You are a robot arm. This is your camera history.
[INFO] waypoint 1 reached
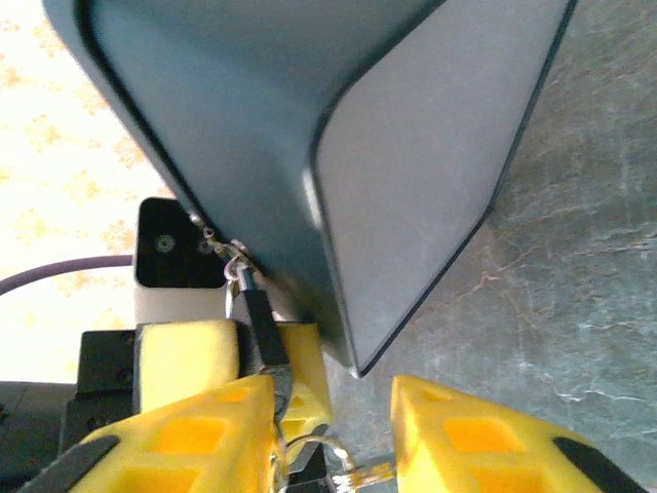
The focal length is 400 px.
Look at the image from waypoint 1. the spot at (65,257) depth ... 0.611 meters
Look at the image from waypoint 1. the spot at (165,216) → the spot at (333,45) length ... 0.140 meters
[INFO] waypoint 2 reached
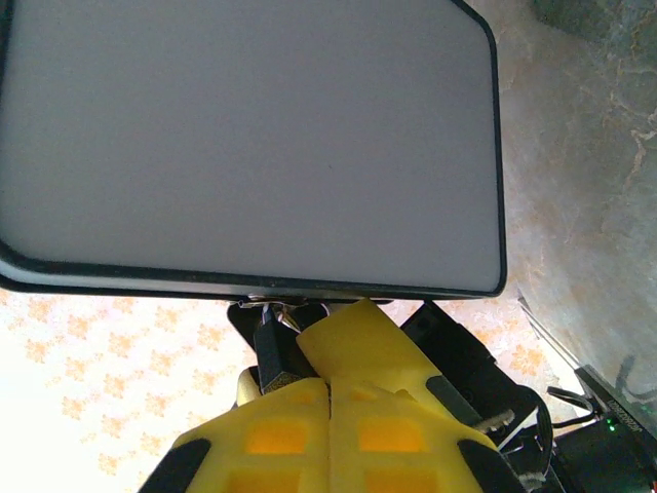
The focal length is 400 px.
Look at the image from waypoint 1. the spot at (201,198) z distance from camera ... 0.119 meters
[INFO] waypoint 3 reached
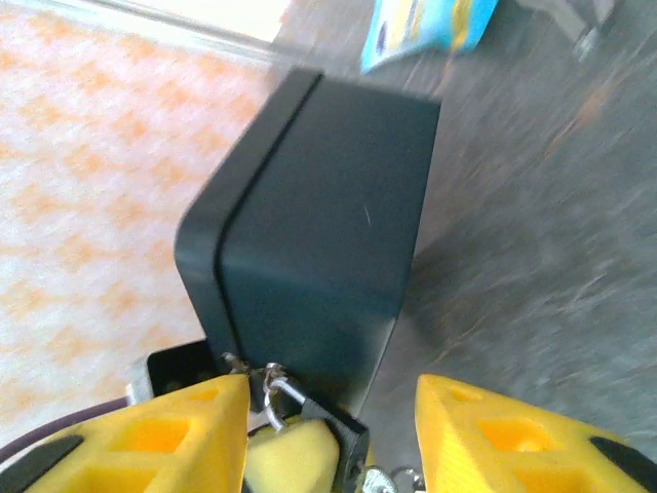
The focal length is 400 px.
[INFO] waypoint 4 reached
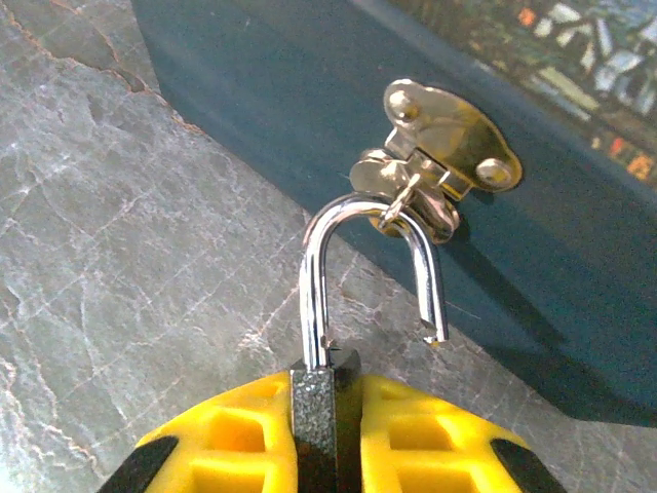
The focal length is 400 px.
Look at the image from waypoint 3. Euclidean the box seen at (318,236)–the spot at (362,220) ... 0.016 meters
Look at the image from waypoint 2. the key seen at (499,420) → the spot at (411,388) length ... 0.050 meters
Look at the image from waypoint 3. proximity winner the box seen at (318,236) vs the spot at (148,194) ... The box seen at (318,236)
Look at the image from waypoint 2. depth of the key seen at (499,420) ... 0.134 meters
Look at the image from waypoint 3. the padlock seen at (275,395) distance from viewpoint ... 0.178 meters
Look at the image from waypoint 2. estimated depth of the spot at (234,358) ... 0.750 meters
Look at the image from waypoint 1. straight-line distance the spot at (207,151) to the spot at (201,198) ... 0.032 meters
